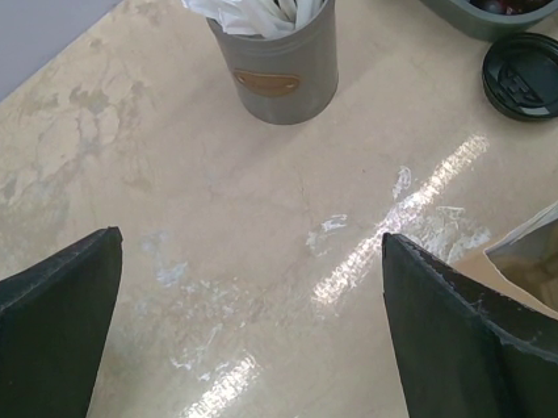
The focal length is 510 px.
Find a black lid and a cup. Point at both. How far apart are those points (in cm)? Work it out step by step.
Black lid: at (533, 76), depth ≈ 48.9 cm
Cup: at (285, 75), depth ≈ 42.2 cm
Offset in the image plane ≈ 24.0 cm
Depth offset = 48.9 - 42.2 = 6.7 cm
Distance = √(offset in the image plane² + depth offset²) = √(24.0² + 6.7²) = 24.9 cm
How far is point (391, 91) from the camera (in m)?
0.513
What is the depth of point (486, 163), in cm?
47.7
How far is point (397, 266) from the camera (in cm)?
12.9
